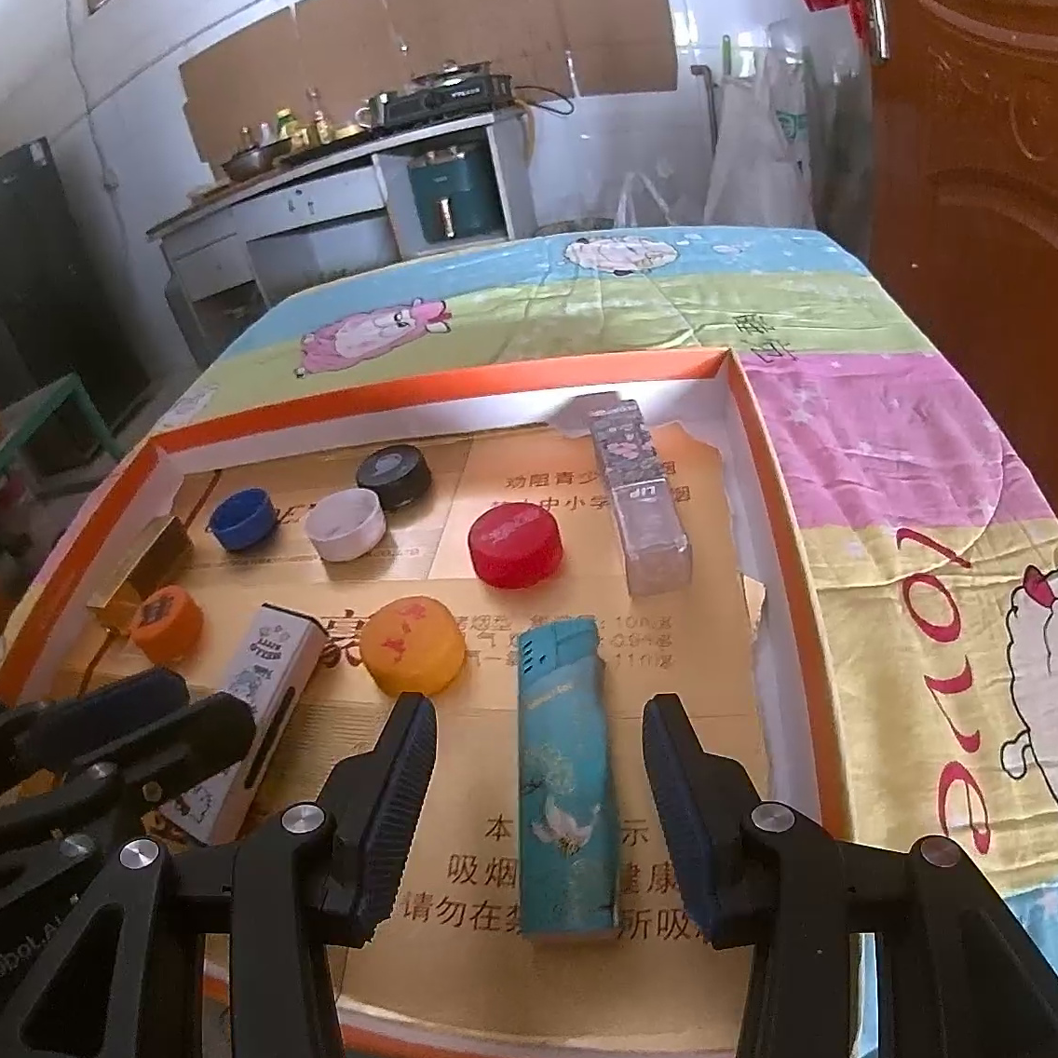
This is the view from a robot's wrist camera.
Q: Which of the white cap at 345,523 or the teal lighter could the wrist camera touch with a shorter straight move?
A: The teal lighter
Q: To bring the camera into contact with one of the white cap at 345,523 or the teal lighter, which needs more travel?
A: The white cap
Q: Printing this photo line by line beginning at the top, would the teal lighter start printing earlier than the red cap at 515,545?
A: No
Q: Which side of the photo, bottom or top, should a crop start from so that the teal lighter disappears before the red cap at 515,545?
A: Bottom
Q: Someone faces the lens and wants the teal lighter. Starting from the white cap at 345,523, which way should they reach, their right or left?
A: Left
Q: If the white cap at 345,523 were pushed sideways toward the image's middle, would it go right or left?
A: Right
